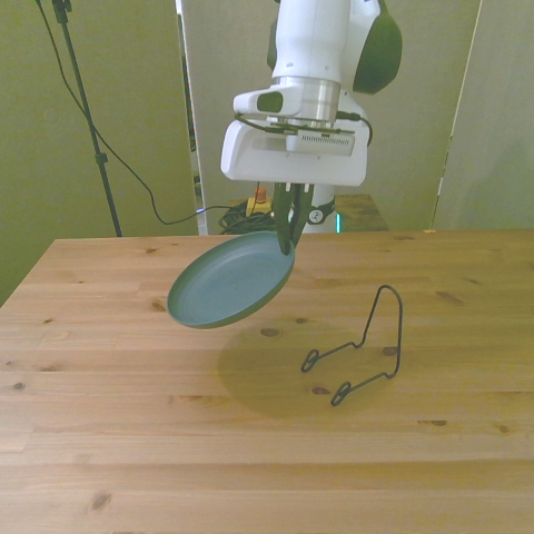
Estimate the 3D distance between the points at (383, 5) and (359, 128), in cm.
20.4
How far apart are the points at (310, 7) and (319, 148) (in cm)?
16.0
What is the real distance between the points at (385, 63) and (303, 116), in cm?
15.3
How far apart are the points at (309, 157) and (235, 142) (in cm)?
10.4
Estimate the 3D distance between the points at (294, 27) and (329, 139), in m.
0.138
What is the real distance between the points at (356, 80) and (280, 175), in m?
0.177
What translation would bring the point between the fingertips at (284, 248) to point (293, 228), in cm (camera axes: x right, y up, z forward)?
1.1, 2.7, -1.8
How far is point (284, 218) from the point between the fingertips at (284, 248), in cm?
4.8
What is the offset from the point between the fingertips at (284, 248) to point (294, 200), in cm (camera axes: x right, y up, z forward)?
1.1, 6.3, -3.0
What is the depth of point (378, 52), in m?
0.569
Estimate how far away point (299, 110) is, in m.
0.519
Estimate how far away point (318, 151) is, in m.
0.567
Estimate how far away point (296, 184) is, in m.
0.578
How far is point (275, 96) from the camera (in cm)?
51.1
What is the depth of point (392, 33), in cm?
56.7
